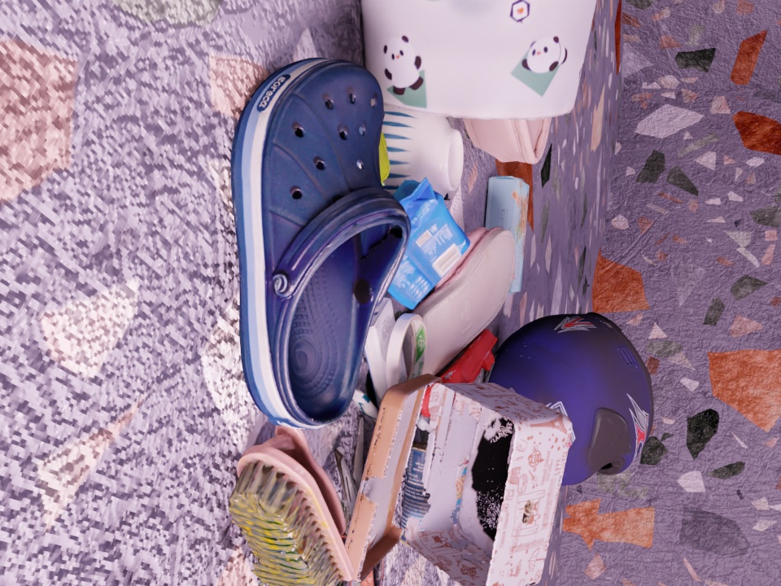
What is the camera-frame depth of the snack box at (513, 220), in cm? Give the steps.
Opposite edges: (519, 177), (509, 293)
Actual span parallel to the image plane: about 17.7 cm
Span in the image = sqrt((519 - 509)^2 + (293 - 177)^2) = 116 px
Focal length: about 750 px
Depth = focal length * actual span / span in the image = 750 * 17.7 / 116 = 114.4 cm
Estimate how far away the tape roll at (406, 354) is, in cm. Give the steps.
Opposite edges: (405, 312), (396, 385)
Actual span parallel to the image plane: about 7.2 cm
Span in the image = sqrt((405 - 396)^2 + (385 - 312)^2) = 74 px
Depth = focal length * actual span / span in the image = 750 * 7.2 / 74 = 73.0 cm
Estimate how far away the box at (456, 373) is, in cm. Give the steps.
Opposite edges: (496, 341), (414, 438)
Actual span parallel to the image plane: about 15.2 cm
Span in the image = sqrt((496 - 414)^2 + (438 - 341)^2) = 127 px
Depth = focal length * actual span / span in the image = 750 * 15.2 / 127 = 89.8 cm
